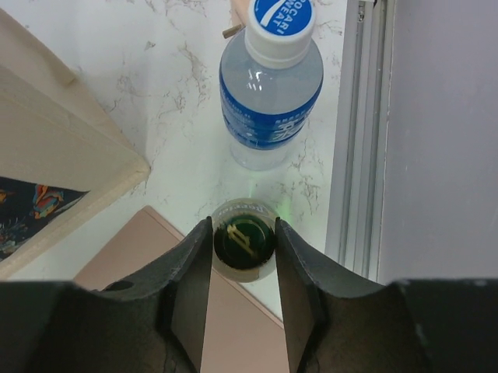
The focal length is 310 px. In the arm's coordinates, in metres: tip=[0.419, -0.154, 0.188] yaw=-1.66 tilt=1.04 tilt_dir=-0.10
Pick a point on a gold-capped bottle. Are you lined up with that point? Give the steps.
Gold-capped bottle: at (244, 244)
Spot straight below the gripper: (243, 229)
Offset right in the image ≈ 0.000 m
Offset up in the image ≈ -0.007 m
Image right, in the arm's axes = (cos(yaw), sin(yaw)) = (cos(-1.66), sin(-1.66)) = (-0.089, -0.996)
Image up, in the arm's axes = (-sin(yaw), cos(yaw)) = (0.996, -0.089)
Move = offset right · image right + offset up · image up = 0.000 · (-0.089, -0.996) + (-0.007) · (0.996, -0.089) = (-0.007, 0.001) m
Goal = tip + move = (0.419, -0.154) + (-0.007, 0.001) = (0.412, -0.153) m
Distance to move = √((-0.007)² + 0.001²) = 0.007 m
Lined up (within 0.02 m)? 0.007 < 0.02, so yes
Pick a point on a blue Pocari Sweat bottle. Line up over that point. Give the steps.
Blue Pocari Sweat bottle: at (272, 65)
Spot straight below the gripper: (243, 229)
Offset right in the image ≈ 0.013 m
Offset up in the image ≈ 0.075 m
Image right, in the arm's axes = (cos(yaw), sin(yaw)) = (cos(-1.66), sin(-1.66)) = (-0.089, -0.996)
Image up, in the arm's axes = (-sin(yaw), cos(yaw)) = (0.996, -0.089)
Move = offset right · image right + offset up · image up = 0.013 · (-0.089, -0.996) + 0.075 · (0.996, -0.089) = (0.074, -0.020) m
Goal = tip + move = (0.419, -0.154) + (0.074, -0.020) = (0.493, -0.174) m
Distance to move = √(0.074² + (-0.020)²) = 0.077 m
Lined up to begin with (within 0.02 m)? 0.077 ≥ 0.02, so no
